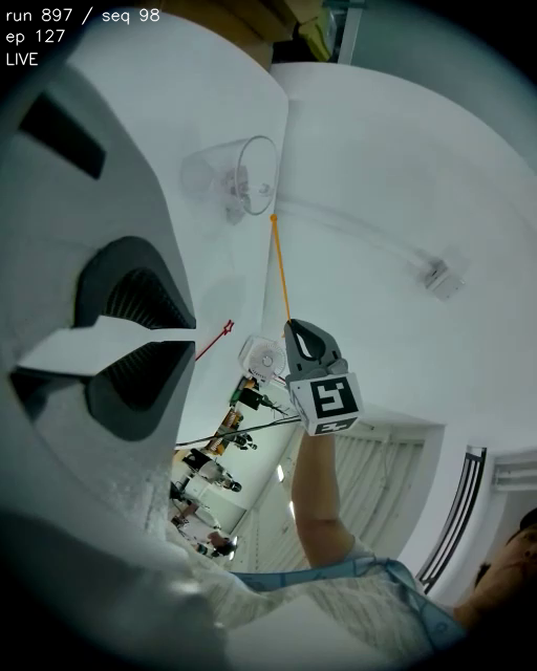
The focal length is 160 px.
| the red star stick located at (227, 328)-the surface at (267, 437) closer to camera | The red star stick located at (227, 328). |
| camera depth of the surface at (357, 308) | 21.4 in. |
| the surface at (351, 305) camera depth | 21.7 in. |
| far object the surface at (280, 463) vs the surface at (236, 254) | The surface at (280, 463). |
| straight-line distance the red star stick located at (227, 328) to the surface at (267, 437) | 199.2 in. |
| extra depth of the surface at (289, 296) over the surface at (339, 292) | 5.5 in. |
